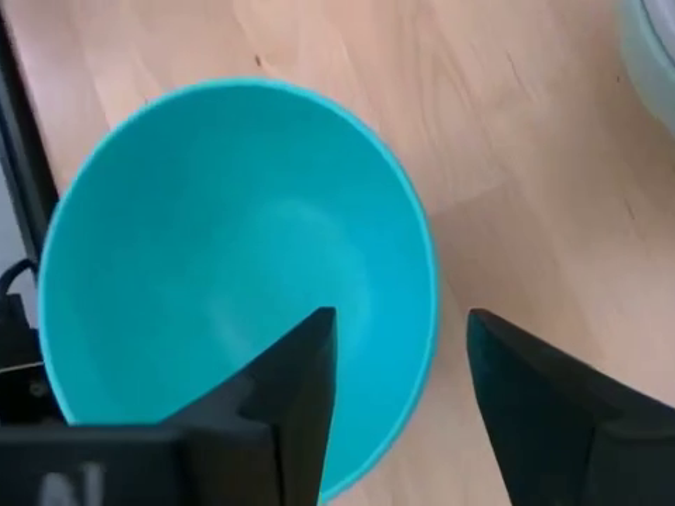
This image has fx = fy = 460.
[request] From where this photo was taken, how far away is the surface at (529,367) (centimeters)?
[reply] 7.4
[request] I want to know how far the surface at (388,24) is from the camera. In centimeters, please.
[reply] 21.4
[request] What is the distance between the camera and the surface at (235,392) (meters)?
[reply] 0.065
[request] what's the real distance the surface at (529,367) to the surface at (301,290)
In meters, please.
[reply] 0.140
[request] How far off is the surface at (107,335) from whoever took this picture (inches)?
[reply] 7.0
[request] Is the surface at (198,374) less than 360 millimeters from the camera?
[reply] yes
